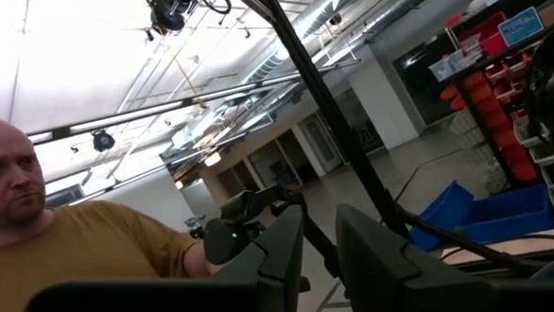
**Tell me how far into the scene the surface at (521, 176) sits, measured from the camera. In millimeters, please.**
Approximately 2261 millimeters

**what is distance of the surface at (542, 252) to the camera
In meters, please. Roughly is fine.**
Approximately 0.66 meters

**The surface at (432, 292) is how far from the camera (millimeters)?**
Approximately 47 millimeters

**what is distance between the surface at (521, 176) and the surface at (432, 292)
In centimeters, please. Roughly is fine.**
Approximately 290 centimeters

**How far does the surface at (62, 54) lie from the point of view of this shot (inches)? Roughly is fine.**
Approximately 110 inches

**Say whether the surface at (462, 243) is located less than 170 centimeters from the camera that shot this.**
Yes

